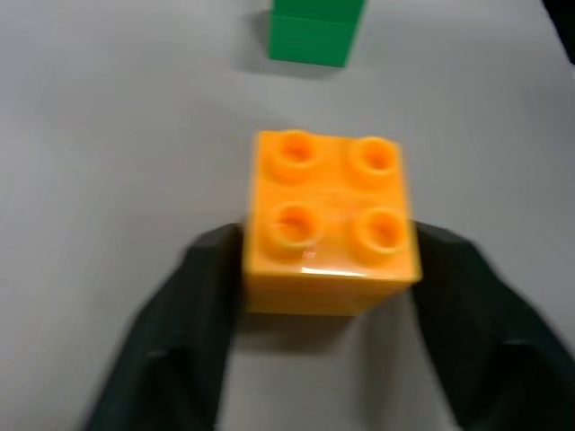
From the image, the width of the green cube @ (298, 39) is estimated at 16 millimetres.
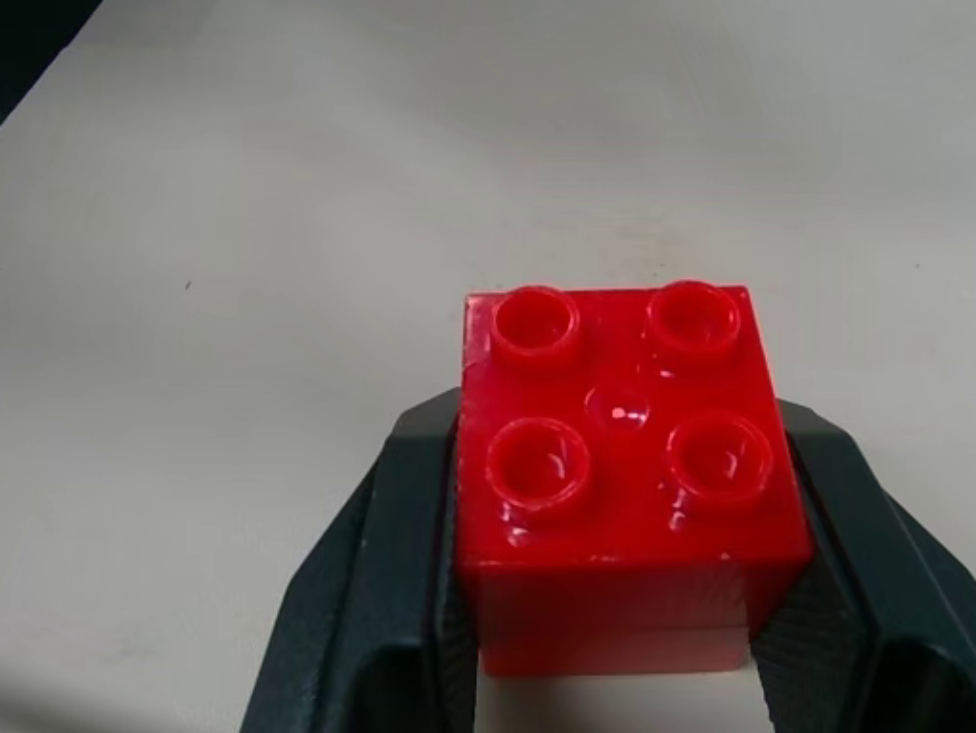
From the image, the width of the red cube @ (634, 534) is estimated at 31 millimetres.
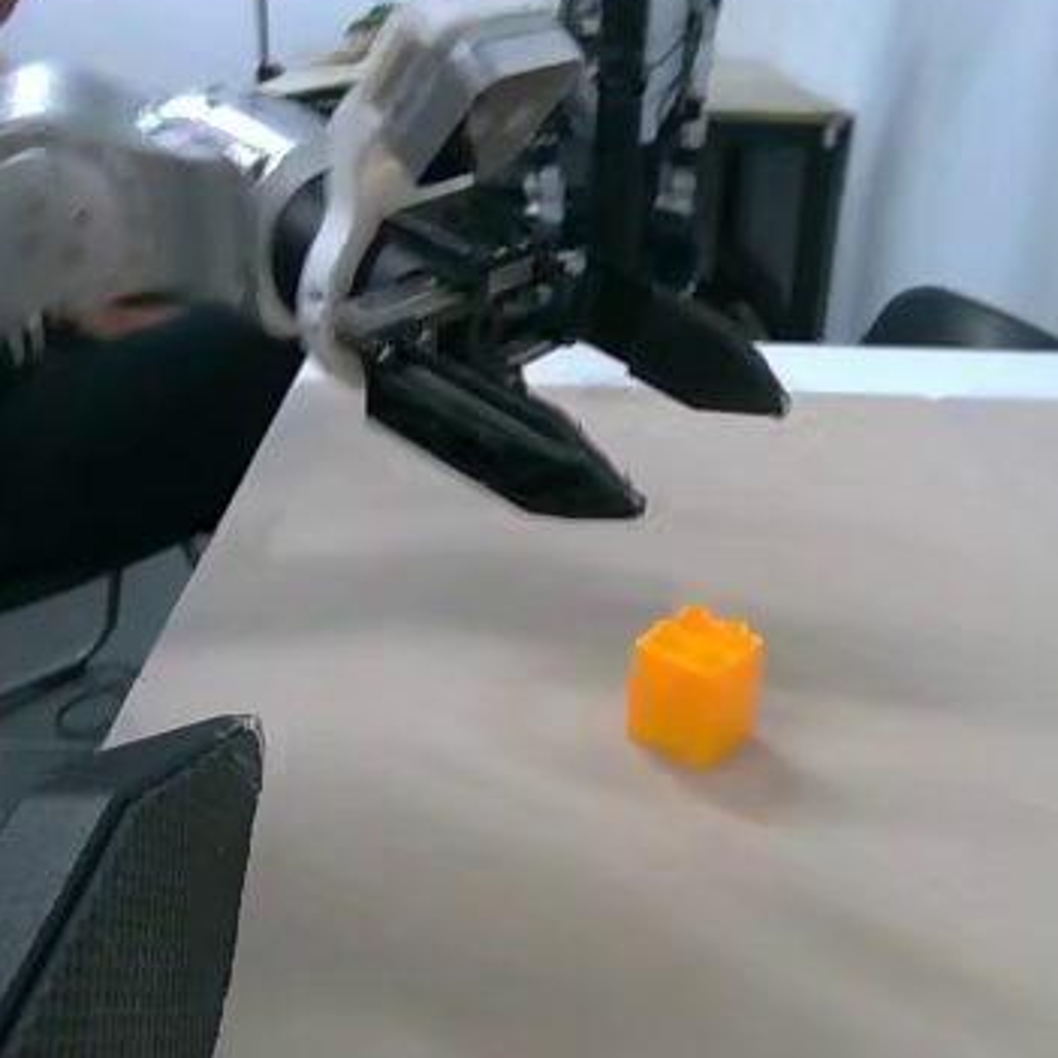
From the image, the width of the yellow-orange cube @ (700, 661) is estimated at 39 millimetres.
